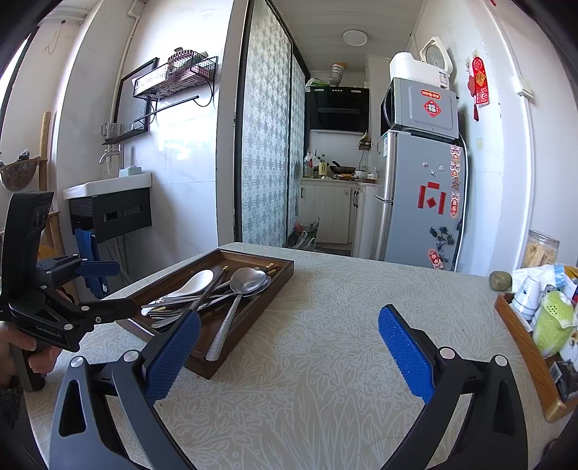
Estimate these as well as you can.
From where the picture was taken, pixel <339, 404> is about 6 inches away.
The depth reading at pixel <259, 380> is 7 inches.
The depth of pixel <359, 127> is 90 inches.
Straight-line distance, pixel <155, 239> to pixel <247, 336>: 37 inches.
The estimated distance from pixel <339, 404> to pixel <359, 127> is 107 inches.
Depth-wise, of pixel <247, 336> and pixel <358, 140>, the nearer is pixel <247, 336>.
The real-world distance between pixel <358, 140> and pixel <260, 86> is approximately 65 inches.
